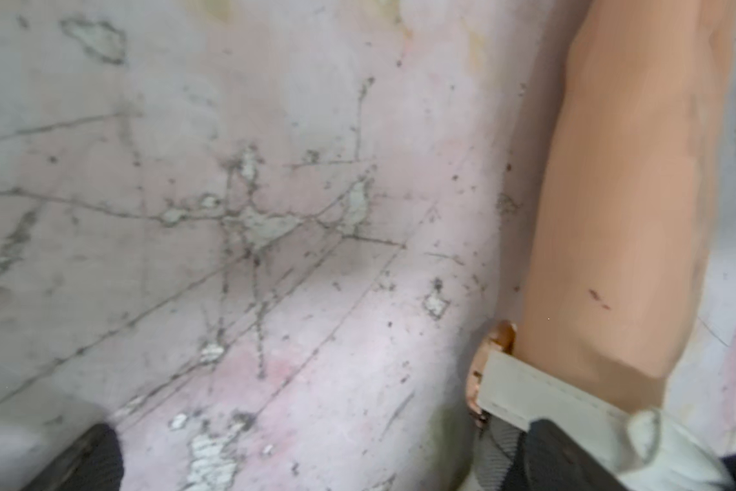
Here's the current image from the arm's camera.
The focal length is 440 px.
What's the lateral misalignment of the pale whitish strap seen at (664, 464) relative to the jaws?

Right: 3.1 inches

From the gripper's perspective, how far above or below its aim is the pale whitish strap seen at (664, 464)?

Down: 0.3 inches

